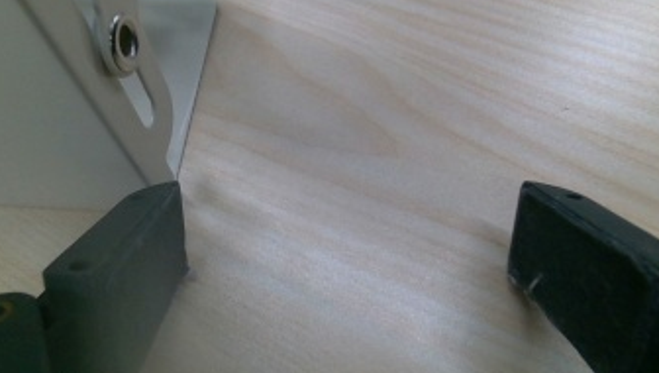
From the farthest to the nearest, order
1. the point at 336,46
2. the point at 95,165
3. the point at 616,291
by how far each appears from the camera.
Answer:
1. the point at 336,46
2. the point at 95,165
3. the point at 616,291

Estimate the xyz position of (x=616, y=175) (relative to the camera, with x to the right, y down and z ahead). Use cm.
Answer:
(7.8, -0.3, 11.8)

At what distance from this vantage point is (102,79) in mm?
70

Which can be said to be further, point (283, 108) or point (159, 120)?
point (283, 108)

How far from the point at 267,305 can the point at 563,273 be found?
0.200ft

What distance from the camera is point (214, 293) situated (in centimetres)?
9.9

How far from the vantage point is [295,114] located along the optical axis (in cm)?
12.4

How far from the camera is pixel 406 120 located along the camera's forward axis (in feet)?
0.41

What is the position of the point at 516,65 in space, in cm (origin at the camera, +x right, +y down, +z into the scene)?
(5.9, -3.8, 13.6)

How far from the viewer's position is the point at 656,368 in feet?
0.21

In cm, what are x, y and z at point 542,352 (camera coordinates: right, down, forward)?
(4.7, 3.7, 9.6)

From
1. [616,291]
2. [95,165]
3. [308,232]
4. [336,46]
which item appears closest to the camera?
[616,291]

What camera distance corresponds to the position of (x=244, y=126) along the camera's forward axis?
12.2cm

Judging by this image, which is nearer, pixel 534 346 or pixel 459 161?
pixel 534 346

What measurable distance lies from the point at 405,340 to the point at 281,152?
5.8 centimetres

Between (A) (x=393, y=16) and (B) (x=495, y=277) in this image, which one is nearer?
(B) (x=495, y=277)

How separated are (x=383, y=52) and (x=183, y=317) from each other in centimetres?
9.8

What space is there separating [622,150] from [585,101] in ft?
0.06

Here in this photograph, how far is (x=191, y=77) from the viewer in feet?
0.42

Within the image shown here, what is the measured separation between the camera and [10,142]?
80 mm

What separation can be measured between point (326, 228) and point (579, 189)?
6.8 cm

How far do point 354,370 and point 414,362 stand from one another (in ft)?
0.04

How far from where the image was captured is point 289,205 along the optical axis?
0.363 ft
